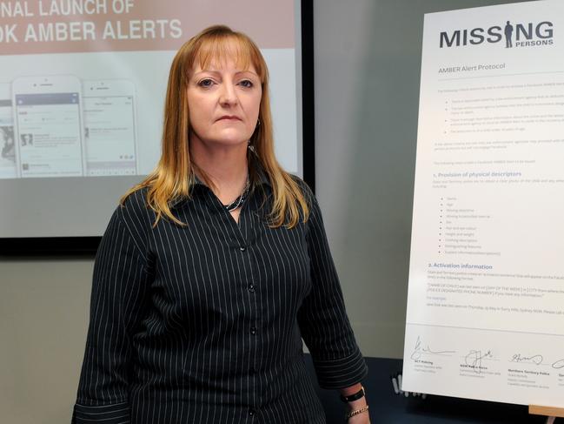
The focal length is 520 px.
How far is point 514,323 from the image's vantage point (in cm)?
122

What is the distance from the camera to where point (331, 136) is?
5.84ft

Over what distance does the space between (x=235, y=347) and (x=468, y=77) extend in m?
0.88

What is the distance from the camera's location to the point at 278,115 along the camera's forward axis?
175 cm

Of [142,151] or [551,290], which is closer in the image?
[551,290]

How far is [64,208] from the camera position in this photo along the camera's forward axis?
5.96ft

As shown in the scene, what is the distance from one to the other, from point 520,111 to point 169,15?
1.15m

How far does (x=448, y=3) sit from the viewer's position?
1.68 meters

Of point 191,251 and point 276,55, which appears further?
point 276,55

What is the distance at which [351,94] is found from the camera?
1.75 metres

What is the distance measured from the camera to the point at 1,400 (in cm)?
193

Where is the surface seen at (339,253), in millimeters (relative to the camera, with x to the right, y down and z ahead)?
(202, 147, 1819)

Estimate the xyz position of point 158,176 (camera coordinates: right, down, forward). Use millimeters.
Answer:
(-257, -74, 1077)

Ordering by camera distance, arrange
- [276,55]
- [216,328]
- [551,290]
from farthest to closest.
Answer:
[276,55] → [551,290] → [216,328]

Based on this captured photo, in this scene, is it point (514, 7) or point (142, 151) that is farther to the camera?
point (142, 151)

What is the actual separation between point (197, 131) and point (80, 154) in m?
0.91

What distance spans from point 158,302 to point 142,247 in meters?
0.11

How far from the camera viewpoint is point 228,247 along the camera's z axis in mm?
1027

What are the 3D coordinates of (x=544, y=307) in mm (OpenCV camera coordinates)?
(612, 223, 1205)

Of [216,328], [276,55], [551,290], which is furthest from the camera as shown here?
[276,55]

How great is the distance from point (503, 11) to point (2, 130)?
162 cm

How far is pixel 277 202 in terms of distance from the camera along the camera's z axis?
1.12 meters

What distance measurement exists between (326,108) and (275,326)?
942 mm
